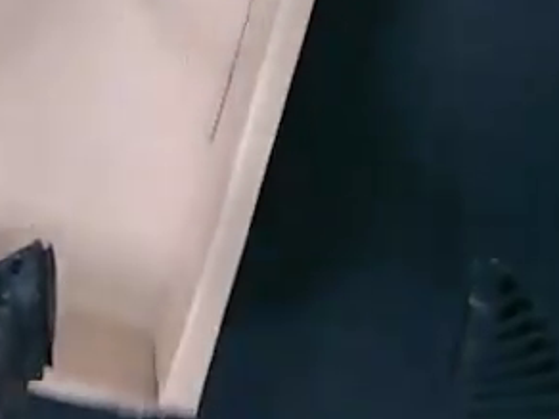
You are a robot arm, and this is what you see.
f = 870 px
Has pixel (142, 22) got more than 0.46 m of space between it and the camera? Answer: no
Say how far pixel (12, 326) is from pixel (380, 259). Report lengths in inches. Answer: 4.8
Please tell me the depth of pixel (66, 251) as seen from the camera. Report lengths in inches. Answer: 7.9
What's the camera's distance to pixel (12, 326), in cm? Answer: 10.7
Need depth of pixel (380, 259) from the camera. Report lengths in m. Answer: 0.214
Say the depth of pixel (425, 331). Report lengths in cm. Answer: 21.7
